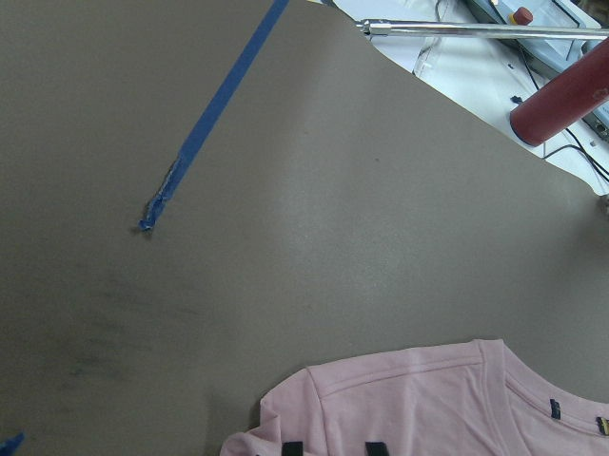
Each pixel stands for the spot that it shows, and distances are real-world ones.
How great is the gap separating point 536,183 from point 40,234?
1.317 feet

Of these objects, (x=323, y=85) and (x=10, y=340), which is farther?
(x=323, y=85)

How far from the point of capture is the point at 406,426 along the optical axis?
0.26 metres

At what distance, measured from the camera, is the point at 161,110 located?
276 mm

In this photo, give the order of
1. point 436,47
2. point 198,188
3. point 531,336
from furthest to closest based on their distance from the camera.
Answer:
point 436,47
point 531,336
point 198,188

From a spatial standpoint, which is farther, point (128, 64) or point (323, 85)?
point (323, 85)

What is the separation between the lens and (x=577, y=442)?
0.31 m

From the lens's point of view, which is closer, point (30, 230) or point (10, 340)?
point (10, 340)

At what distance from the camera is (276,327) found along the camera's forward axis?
25.0 cm

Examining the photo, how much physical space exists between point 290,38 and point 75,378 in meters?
0.28

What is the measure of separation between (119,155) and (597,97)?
0.57m

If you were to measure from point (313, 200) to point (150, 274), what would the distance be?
0.382 feet

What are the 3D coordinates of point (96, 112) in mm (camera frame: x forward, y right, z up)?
(257, -121, 69)

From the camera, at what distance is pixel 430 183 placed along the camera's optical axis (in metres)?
0.35

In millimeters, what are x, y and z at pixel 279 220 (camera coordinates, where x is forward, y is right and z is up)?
(280, -16, 6)

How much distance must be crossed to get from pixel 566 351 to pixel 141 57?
0.38m

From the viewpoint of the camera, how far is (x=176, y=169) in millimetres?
264

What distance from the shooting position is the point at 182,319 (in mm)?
230

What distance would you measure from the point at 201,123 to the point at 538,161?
0.33 meters

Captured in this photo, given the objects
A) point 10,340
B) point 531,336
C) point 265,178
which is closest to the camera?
point 10,340

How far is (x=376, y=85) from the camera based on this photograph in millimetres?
374

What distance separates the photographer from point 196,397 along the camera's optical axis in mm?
218

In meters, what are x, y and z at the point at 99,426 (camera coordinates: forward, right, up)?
(0.197, -0.092, -0.087)
